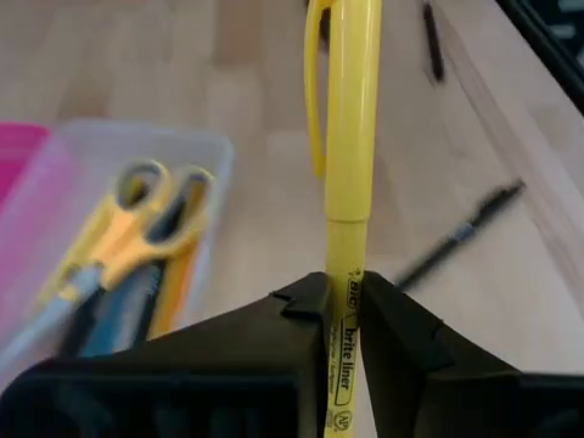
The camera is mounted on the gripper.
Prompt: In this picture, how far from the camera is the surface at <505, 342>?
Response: Somewhere near 9 in.

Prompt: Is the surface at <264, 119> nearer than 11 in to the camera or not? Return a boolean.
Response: False

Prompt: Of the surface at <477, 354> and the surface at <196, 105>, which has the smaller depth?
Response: The surface at <477, 354> is nearer the lens.

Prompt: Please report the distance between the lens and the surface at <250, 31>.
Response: It's about 17 in away.

